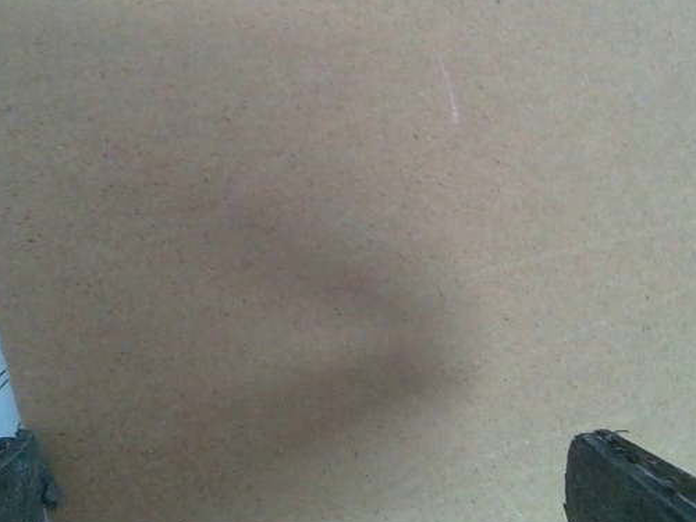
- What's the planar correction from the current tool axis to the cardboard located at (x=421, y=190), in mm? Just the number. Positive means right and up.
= [+24, +31]
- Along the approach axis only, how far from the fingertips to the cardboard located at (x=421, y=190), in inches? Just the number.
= 1.7
